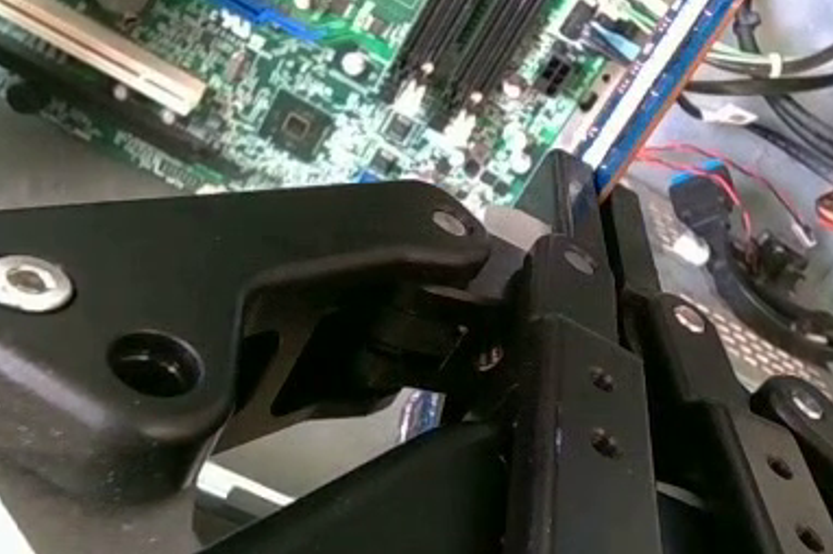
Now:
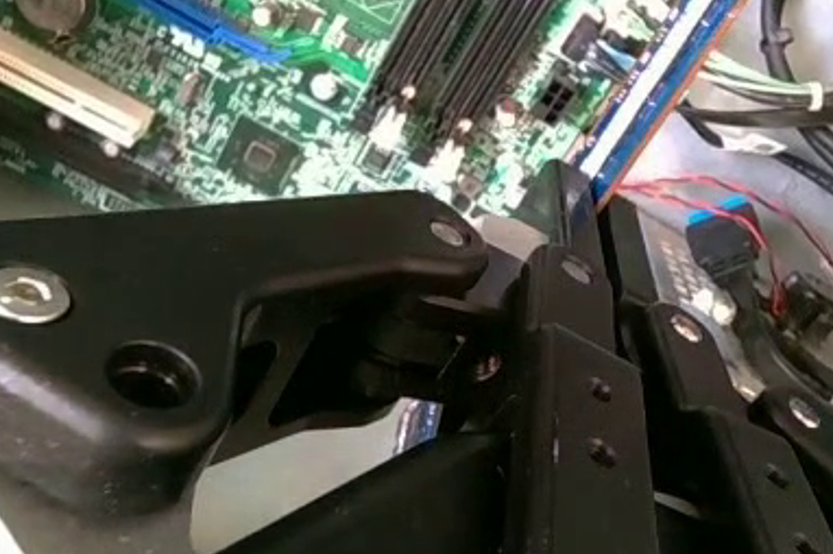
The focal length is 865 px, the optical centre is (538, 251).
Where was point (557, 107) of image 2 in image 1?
[556, 81]
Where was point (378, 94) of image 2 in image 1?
[401, 69]
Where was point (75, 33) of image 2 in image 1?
[140, 16]
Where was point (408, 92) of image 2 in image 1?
[427, 68]
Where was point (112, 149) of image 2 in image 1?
[169, 117]
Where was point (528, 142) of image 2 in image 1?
[531, 114]
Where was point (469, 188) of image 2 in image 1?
[479, 154]
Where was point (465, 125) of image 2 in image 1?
[476, 97]
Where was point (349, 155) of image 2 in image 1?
[375, 125]
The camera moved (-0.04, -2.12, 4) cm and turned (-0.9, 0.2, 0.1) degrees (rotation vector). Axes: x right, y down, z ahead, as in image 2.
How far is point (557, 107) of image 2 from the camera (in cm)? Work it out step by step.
Same point in image 1: (556, 81)
Lens distortion: small
Corrected for the turn = (556, 81) rotated by (0.9, -0.2, -0.1) degrees = (553, 67)
Shift in y = 67 - 107 = -40 px
Pixels from centre = 67 - 251 = -184 px
Depth = (focal length * move down - pixels from centre * move ahead) / shift = (865 * (-2.12) - (-184) * 4) / (-40) = (-1833.8 - (-736)) / (-40) = -1097.8 / (-40) = 27.4 cm
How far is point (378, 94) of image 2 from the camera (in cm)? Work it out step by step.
Same point in image 1: (401, 69)
Lens distortion: small
Corrected for the turn = (401, 69) rotated by (0.9, -0.2, -0.1) degrees = (397, 55)
Shift in y = 55 - 94 = -39 px
Pixels from centre = 55 - 251 = -196 px
Depth = (focal length * move down - pixels from centre * move ahead) / shift = (865 * (-2.12) - (-196) * 4) / (-39) = (-1833.8 - (-784)) / (-39) = -1049.8 / (-39) = 26.9 cm
